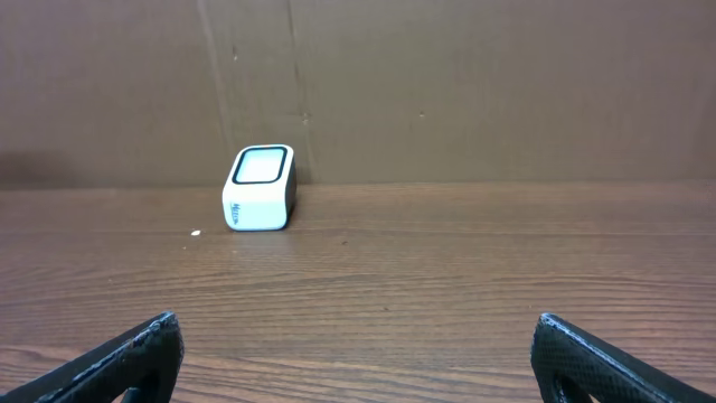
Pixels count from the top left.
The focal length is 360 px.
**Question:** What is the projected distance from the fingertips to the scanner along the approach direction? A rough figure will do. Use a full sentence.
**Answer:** Ignoring sideways offset, the scanner is ahead of the fingertips along the tool axis by 389 millimeters.

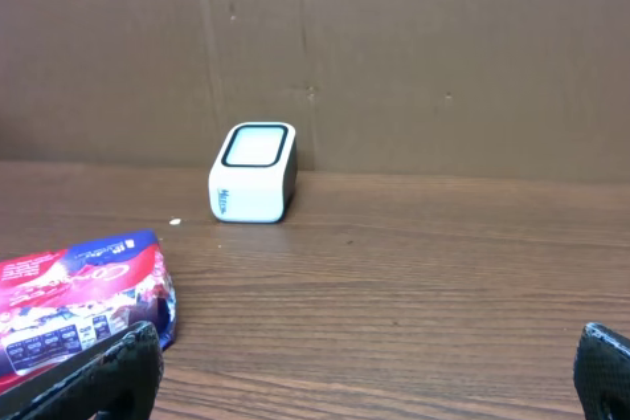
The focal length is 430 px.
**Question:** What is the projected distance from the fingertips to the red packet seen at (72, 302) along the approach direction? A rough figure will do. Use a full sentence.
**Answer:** Ignoring sideways offset, the red packet seen at (72, 302) is ahead of the fingertips along the tool axis by 168 millimeters.

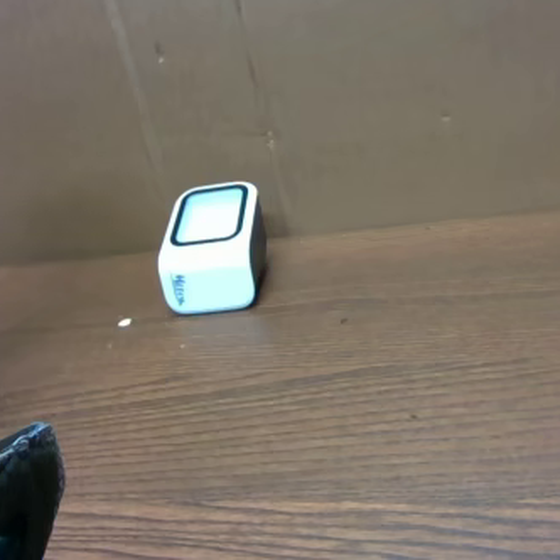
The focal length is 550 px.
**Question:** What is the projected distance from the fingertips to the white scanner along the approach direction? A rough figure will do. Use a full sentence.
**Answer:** Ignoring sideways offset, the white scanner is ahead of the fingertips along the tool axis by 392 millimeters.

